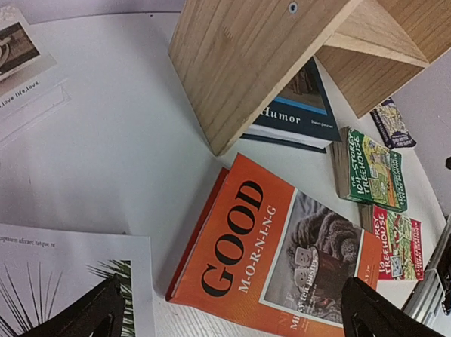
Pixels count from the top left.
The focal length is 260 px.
Question: What is the depth gap between the gripper fingertips and the orange book near <269, 260>, along the approach direction only? Answer in inches. Round it. Leave out the unit.
Answer: 5

Question: What is the depth gap between the gripper fingertips and the small white book near <50, 268>, along the approach direction only? Answer in inches. Round it. Leave out the unit.
Answer: 2

Question: How far should the hand move laterally to line up with the small white book near <50, 268>? Answer in inches. Round it. Leave out the unit. Count right as positive.
Answer: -6

Question: Should the hand be moved left or right to match up with the orange book near <269, 260>?
Answer: right

